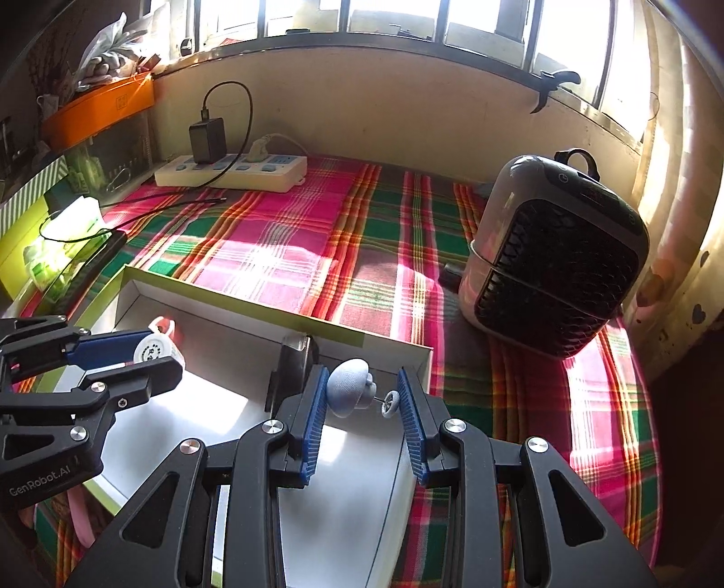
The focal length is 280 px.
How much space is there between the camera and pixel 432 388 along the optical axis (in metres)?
0.168

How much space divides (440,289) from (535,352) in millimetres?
94

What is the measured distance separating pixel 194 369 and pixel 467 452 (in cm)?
16.6

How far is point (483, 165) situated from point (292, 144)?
0.996ft

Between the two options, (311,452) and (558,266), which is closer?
(311,452)

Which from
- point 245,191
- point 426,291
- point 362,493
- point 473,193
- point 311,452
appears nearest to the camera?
point 311,452

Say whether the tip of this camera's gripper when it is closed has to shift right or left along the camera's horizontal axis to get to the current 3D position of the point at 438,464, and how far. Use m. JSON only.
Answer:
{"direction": "right", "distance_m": 0.022}

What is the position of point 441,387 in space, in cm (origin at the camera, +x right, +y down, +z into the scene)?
(5.3, 5.4, 16.9)

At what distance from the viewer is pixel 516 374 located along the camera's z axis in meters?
0.177

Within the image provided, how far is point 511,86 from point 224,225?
0.431 metres

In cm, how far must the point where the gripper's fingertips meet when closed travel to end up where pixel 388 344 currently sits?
2.9

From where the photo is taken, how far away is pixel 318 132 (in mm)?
385

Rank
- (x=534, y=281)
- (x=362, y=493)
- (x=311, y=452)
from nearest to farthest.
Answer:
(x=311, y=452) → (x=362, y=493) → (x=534, y=281)

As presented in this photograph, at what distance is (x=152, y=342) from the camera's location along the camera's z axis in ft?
0.389

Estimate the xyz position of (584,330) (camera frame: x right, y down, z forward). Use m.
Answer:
(0.153, 0.019, 0.143)

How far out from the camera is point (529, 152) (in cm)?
32.9

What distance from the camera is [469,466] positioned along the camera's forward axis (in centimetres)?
6.1

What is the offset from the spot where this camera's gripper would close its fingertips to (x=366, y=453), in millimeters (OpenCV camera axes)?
(2, 45, 6)

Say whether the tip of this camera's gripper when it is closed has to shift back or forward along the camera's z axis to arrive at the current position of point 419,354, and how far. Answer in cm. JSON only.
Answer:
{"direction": "forward", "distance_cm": 1.9}

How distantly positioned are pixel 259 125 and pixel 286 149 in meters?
0.083

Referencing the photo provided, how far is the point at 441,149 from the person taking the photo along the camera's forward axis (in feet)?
1.223

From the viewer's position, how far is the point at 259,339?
0.176m

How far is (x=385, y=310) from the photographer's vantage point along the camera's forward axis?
207mm

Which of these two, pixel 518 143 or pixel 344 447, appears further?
pixel 518 143

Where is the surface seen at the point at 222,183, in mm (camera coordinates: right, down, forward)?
(-187, -163, 321)

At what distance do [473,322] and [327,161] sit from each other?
1.121ft

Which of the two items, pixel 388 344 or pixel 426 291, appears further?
pixel 426 291
